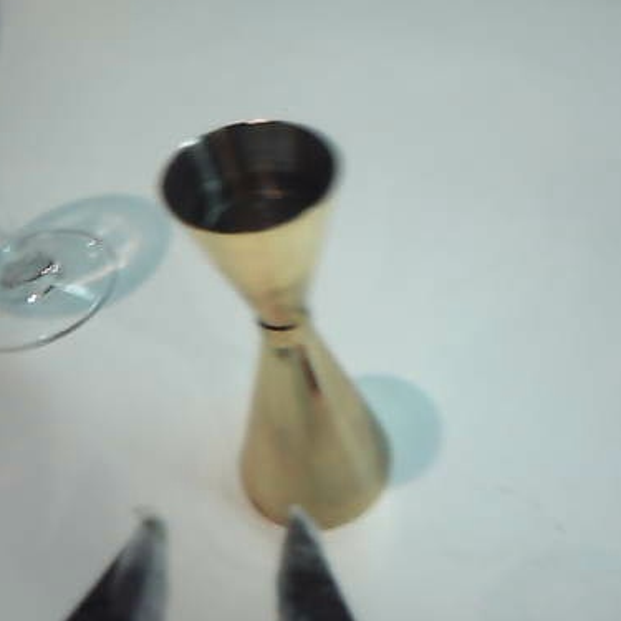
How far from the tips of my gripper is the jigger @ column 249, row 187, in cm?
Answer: about 10.4cm
